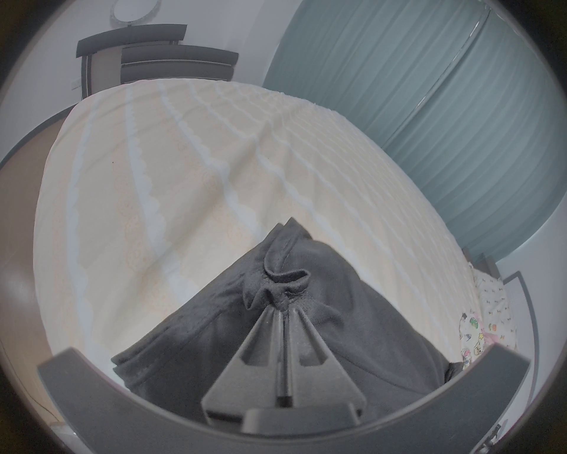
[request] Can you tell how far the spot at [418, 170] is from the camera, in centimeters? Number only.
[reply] 104.5
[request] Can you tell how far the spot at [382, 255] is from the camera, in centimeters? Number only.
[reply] 20.2
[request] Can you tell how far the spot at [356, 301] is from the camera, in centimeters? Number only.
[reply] 12.4
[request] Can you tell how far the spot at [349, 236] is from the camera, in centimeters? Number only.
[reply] 19.2
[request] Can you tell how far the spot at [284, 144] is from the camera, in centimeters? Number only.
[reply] 25.2
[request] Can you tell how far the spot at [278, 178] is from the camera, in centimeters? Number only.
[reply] 19.2
